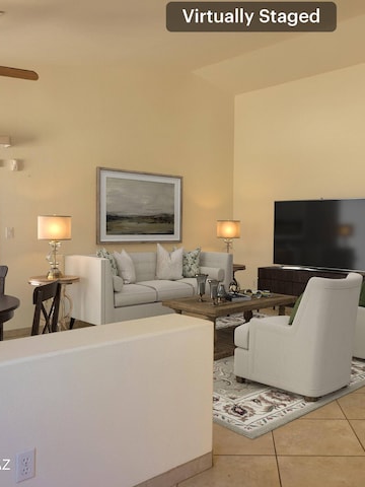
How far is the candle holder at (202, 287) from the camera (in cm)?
500.8
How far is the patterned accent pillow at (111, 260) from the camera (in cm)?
589.3
